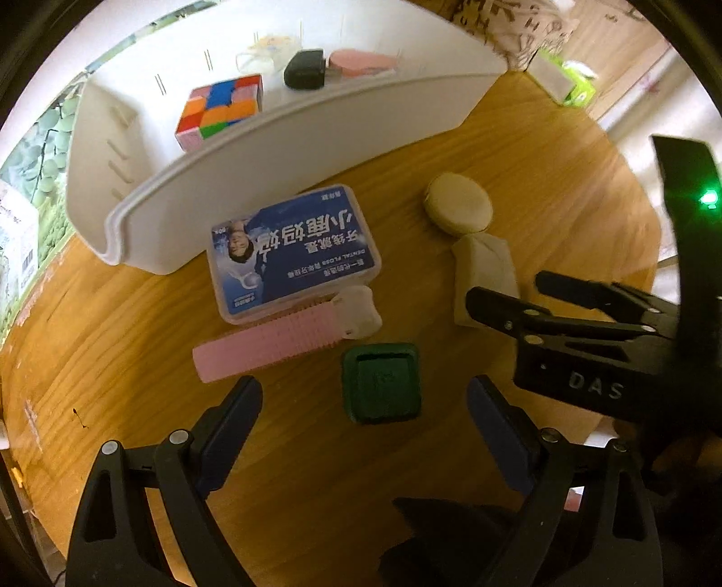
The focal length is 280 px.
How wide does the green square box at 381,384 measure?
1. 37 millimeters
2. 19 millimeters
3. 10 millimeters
1

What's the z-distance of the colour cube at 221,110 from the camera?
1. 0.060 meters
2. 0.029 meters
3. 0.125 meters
3

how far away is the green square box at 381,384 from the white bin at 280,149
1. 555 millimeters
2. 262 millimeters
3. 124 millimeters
3

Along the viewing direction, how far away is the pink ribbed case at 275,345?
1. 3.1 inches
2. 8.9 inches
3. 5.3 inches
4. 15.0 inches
3

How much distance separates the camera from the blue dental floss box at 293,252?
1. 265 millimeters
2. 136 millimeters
2

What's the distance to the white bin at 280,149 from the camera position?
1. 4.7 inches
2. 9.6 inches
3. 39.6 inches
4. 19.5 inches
1

